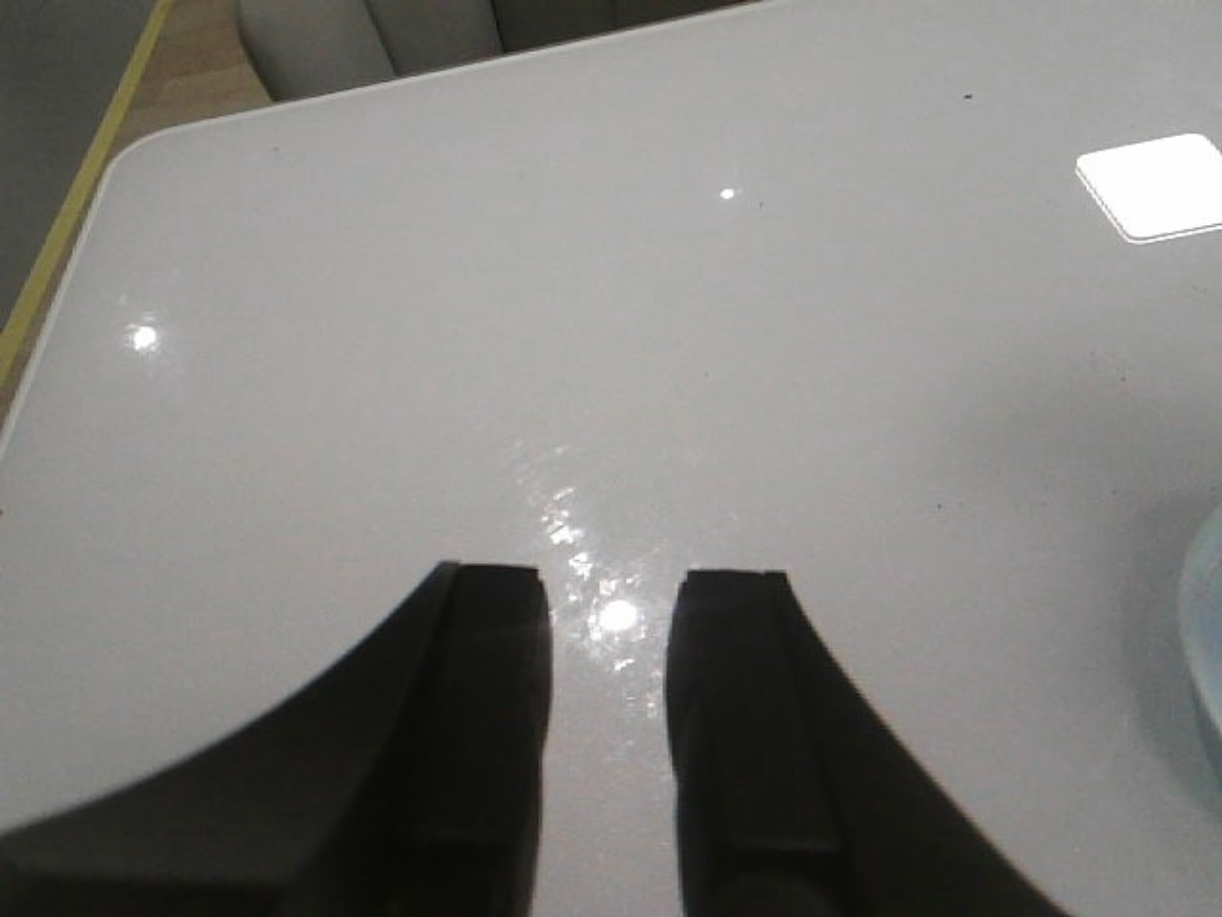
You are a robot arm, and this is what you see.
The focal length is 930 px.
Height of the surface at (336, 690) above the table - 29 centimetres
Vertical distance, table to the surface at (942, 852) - 29 centimetres
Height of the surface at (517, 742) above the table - 28 centimetres
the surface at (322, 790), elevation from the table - 30 centimetres
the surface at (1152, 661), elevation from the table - 0 centimetres
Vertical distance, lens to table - 37 centimetres
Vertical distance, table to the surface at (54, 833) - 31 centimetres
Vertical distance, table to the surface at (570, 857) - 0 centimetres
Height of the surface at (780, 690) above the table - 28 centimetres
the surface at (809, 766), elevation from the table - 28 centimetres
